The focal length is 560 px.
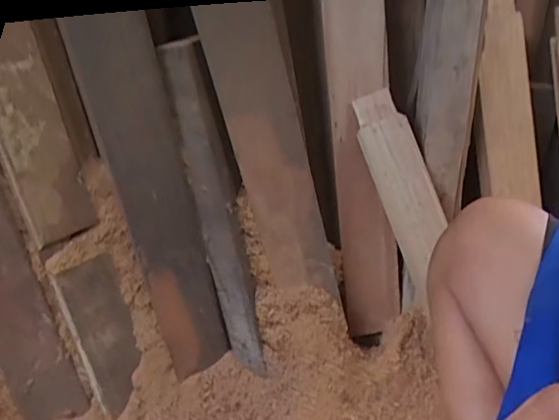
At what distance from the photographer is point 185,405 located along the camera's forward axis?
1.031m

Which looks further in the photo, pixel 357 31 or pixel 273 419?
pixel 273 419

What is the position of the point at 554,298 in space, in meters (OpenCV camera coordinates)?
(0.239, 0.077, 0.489)

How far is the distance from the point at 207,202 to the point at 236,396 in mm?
396

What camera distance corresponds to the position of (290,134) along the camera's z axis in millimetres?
859

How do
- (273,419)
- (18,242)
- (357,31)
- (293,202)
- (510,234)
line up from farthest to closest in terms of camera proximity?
1. (273,419)
2. (293,202)
3. (18,242)
4. (357,31)
5. (510,234)

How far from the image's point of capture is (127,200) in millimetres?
868

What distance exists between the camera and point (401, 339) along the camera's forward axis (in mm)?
1012

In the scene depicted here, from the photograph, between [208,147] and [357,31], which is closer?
[357,31]

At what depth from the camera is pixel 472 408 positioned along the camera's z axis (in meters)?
0.503

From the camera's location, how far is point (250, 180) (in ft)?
2.967

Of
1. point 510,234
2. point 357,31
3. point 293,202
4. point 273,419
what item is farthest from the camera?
point 273,419

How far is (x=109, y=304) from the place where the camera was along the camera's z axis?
93.5 centimetres

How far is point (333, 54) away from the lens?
2.680ft

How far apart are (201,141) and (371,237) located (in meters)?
0.366

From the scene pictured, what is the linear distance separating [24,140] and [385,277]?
68.4 cm

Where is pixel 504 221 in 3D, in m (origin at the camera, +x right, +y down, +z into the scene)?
(0.223, 0.011, 0.556)

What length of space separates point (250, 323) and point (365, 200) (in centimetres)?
30.8

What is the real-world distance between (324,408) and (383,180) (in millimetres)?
441

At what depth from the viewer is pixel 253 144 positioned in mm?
855

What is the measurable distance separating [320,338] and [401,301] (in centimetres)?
18.6

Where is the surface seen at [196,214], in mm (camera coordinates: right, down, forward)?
(-134, 7, 907)
